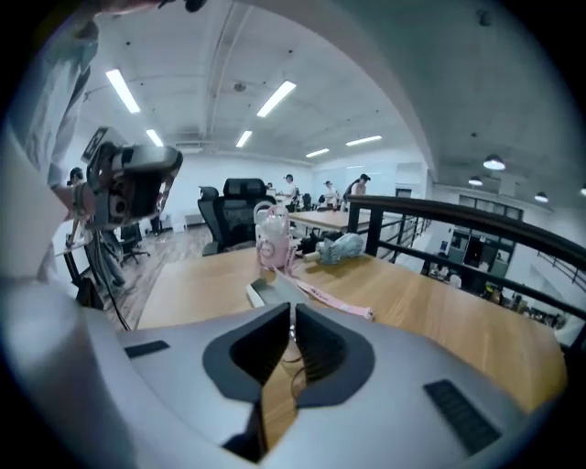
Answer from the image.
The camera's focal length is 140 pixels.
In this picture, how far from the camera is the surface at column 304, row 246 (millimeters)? 567 mm
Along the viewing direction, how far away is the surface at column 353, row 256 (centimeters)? 53.3 cm
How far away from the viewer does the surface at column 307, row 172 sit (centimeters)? 617.9 cm
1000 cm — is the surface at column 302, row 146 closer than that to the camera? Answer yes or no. yes
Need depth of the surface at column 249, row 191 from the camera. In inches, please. 42.3 in
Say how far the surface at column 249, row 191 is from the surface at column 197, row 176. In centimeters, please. 461.2 cm
